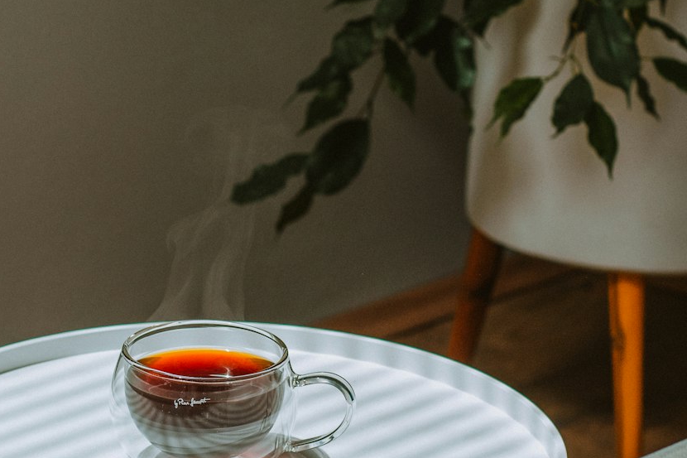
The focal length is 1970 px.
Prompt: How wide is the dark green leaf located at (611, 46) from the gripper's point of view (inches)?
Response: Maybe 1.6 inches.

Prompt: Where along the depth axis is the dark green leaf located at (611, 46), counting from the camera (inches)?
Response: 64.0 inches.

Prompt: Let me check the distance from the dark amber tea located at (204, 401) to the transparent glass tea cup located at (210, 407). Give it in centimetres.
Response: roughly 0.5 centimetres

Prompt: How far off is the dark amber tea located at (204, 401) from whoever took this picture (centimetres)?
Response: 102.2 centimetres, roughly.

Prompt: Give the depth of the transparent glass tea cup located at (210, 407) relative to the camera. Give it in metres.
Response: Looks like 1.022 metres.

